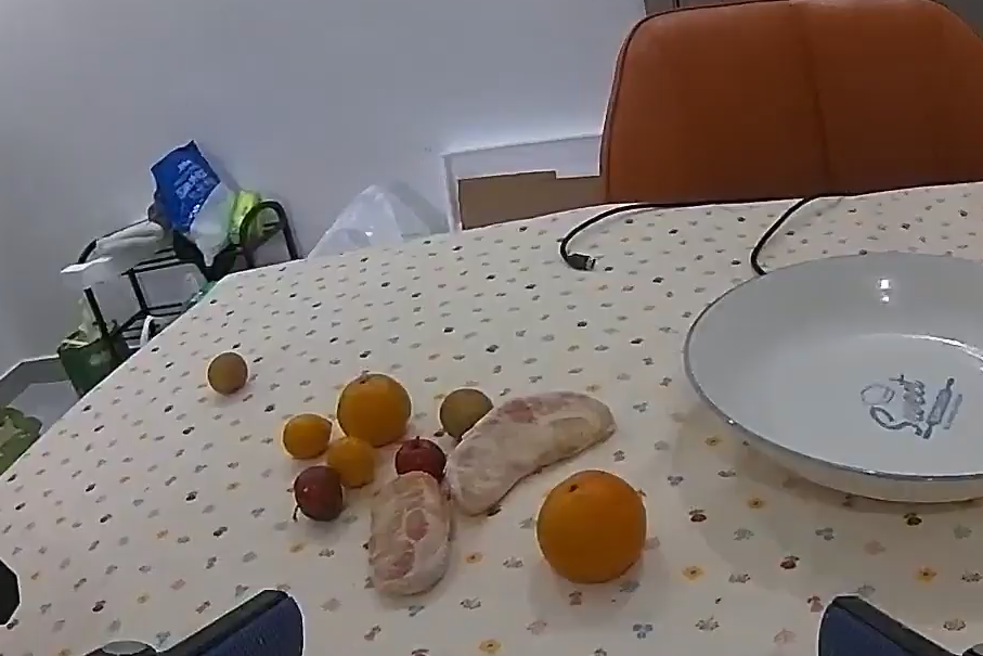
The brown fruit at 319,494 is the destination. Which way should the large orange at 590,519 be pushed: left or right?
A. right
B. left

B

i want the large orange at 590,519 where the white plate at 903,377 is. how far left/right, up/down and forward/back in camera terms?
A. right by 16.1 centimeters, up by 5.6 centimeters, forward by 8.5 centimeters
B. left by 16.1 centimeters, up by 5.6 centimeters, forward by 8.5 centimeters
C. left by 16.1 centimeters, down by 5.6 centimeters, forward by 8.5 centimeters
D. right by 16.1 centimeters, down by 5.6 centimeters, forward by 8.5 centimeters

A

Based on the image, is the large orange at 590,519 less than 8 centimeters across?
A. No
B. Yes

B

